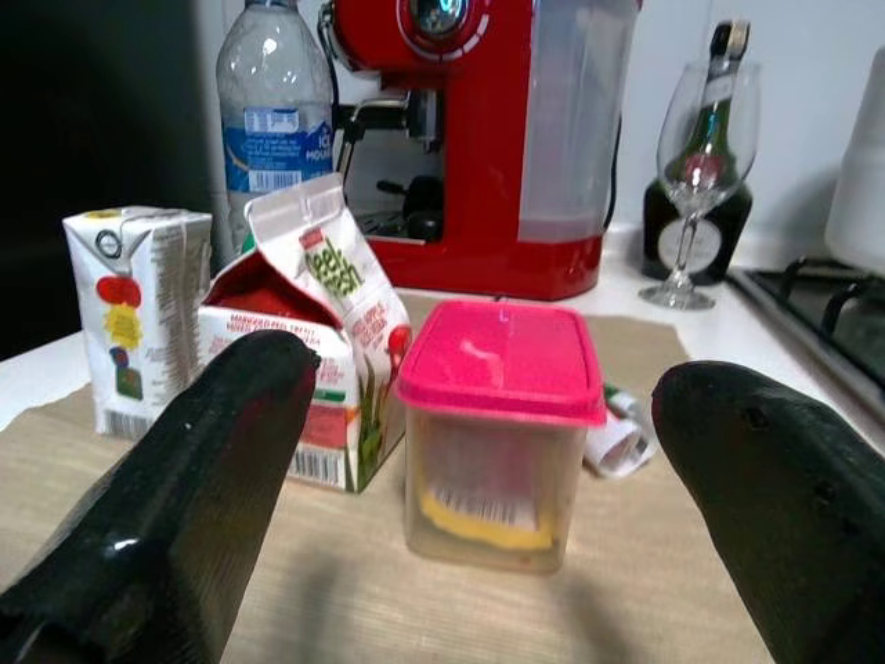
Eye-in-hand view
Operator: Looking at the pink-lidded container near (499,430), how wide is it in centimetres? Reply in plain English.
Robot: From the image, the width of the pink-lidded container near (499,430) is estimated at 5.3 centimetres.
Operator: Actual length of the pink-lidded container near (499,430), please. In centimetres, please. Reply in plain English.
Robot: Measured end to end, the pink-lidded container near (499,430) is approximately 9.7 centimetres.
